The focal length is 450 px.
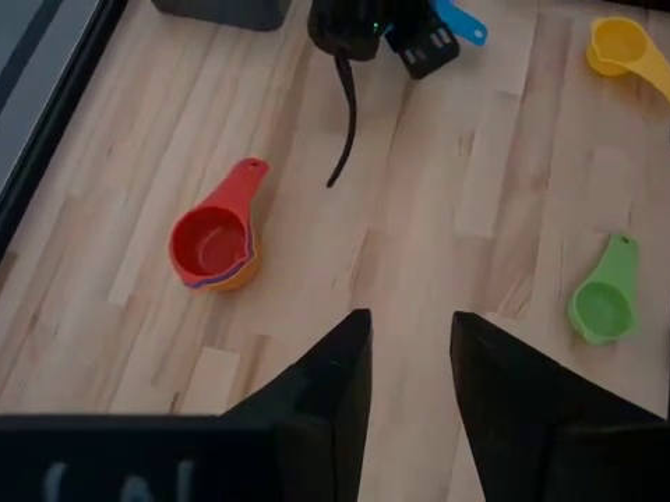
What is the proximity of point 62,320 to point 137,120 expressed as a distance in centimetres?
24.4

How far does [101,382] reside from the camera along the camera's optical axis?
1.572ft

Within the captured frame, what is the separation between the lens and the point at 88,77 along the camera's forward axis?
0.591 meters

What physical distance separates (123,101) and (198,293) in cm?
26.8

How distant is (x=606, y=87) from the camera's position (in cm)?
51.7

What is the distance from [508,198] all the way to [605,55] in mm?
218

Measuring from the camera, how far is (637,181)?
48.0 cm

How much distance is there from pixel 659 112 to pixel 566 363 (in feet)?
1.067

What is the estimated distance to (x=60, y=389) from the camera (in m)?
0.482

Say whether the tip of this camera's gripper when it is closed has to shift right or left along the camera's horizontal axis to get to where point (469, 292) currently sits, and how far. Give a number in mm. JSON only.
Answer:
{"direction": "right", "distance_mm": 122}

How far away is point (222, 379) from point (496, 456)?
0.427 meters

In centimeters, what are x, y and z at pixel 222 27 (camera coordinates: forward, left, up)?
(59.5, 14.2, 28.7)

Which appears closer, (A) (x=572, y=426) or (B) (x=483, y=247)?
(A) (x=572, y=426)

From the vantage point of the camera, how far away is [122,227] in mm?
528

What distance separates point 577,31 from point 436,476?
0.550 m

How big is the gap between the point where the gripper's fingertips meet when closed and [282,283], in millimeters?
389

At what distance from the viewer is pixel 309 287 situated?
0.485 metres

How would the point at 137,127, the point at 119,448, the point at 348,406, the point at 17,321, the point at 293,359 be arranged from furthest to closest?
the point at 137,127 → the point at 17,321 → the point at 293,359 → the point at 348,406 → the point at 119,448

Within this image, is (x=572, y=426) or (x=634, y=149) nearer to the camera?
(x=572, y=426)

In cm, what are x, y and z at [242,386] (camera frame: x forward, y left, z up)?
(46.3, 9.2, -13.7)

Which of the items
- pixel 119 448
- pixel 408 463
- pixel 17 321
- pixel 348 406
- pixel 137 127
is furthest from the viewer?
pixel 137 127

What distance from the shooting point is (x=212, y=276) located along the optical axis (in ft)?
1.431

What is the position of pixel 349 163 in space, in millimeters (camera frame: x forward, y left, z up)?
(522, -18, 100)

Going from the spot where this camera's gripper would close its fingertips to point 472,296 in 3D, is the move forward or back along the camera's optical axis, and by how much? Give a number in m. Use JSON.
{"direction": "forward", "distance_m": 0.356}

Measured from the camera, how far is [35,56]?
170.2 centimetres

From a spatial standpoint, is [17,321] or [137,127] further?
[137,127]

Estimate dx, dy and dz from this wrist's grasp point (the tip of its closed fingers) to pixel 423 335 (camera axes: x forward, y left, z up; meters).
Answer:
(0.351, -0.072, -0.067)
